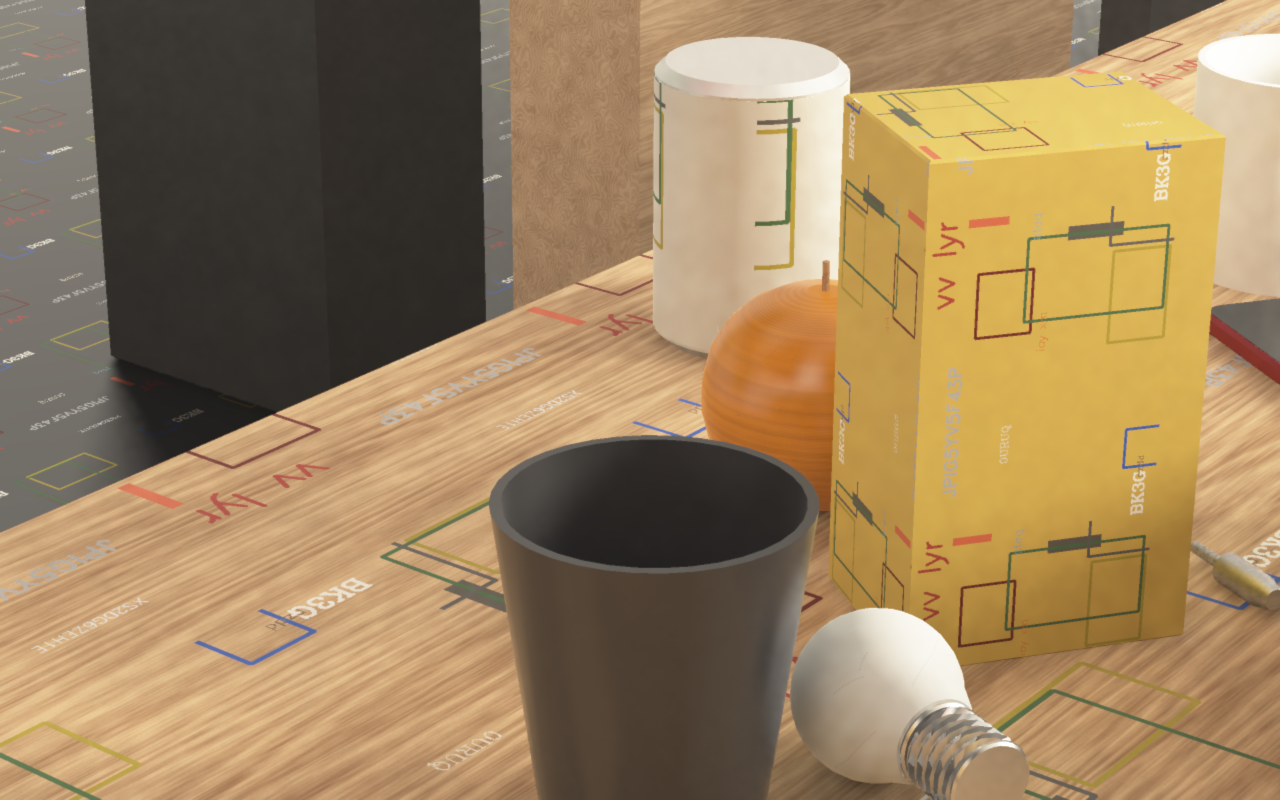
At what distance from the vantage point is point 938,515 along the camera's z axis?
0.842 meters

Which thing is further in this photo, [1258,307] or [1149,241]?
[1258,307]

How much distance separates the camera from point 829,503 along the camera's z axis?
3.103ft

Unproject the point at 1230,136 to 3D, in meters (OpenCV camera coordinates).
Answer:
(0.237, -0.106, 1.148)

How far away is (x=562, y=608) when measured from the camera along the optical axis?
2.360 ft

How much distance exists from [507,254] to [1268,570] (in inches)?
102.38

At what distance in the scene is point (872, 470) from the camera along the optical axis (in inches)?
34.23

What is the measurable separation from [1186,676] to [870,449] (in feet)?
0.383

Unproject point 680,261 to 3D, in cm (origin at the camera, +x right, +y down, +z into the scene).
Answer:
(1.5, -5.3, 108.4)

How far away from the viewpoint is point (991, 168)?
2.637ft

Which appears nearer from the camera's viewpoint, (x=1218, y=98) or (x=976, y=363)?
(x=976, y=363)

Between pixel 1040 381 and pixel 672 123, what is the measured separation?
27.3 centimetres

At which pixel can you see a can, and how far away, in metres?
[742,177], 1.059 metres

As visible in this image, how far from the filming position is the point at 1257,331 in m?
1.101

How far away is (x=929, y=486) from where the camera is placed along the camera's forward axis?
0.837m

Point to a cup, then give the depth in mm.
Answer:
[653, 638], 715 mm

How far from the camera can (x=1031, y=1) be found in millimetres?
2552

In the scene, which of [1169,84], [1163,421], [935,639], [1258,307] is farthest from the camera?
[1169,84]

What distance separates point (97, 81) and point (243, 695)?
2283mm
